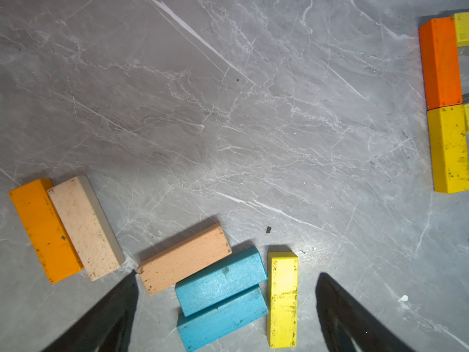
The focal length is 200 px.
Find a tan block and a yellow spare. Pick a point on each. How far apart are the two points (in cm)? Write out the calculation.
Tan block: at (184, 258), depth ≈ 19.1 cm
Yellow spare: at (283, 299), depth ≈ 20.4 cm
Gap in the image plane ≈ 11.0 cm
Depth gap = 20.4 - 19.1 = 1.3 cm
Straight-line distance = √(gap in the image plane² + depth gap²) = √(11.0² + 1.3²) = 11.1 cm
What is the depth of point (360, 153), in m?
0.223
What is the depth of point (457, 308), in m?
0.242
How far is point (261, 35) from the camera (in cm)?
20.8
